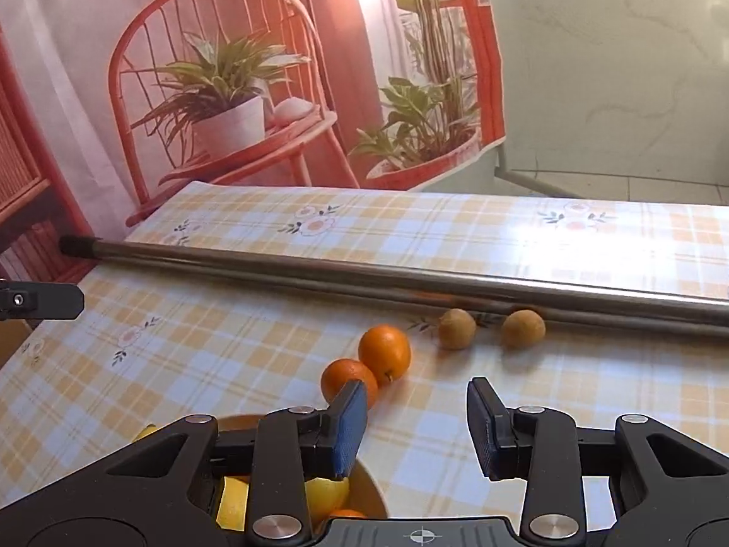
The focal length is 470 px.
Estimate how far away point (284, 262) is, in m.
0.404
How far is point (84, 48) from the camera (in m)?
0.541
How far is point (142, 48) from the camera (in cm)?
61.0
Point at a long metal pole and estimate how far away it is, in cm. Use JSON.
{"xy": [657, 314], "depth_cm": 28.6}
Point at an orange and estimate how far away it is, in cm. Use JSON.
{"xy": [383, 348], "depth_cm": 30.1}
